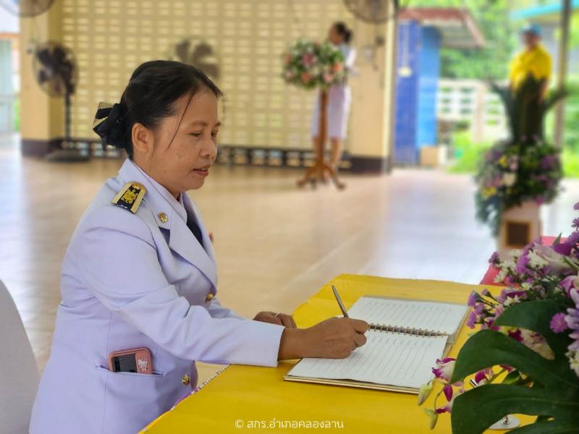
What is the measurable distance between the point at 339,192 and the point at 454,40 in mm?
5571

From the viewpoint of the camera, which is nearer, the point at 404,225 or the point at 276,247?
the point at 276,247

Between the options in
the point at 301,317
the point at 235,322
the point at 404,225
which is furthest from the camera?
the point at 404,225

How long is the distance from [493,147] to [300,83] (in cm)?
399

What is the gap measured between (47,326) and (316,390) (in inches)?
112

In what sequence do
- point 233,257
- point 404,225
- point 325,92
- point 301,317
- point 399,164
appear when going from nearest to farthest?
1. point 301,317
2. point 233,257
3. point 404,225
4. point 325,92
5. point 399,164

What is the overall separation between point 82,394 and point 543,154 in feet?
13.3

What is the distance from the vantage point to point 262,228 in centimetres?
675

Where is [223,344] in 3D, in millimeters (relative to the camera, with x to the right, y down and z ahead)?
(-109, 210, 1390)

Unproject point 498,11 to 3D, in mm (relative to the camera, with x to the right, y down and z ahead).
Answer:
(3153, -3110, 12789)

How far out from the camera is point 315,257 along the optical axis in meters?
5.66

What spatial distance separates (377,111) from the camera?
10703 millimetres

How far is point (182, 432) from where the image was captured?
1099mm

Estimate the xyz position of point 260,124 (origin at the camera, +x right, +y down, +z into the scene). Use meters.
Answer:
(-0.39, -1.27, 11.55)

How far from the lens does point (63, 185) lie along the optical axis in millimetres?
8914

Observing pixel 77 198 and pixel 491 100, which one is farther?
pixel 491 100

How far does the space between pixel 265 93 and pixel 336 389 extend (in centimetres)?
1038

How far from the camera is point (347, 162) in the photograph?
1106 cm

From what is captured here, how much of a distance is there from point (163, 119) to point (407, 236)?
16.9 feet

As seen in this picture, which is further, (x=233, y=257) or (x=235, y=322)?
(x=233, y=257)

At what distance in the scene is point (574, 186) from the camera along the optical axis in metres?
10.2

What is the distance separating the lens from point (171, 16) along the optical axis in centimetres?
1163

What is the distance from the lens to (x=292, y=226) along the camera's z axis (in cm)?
686
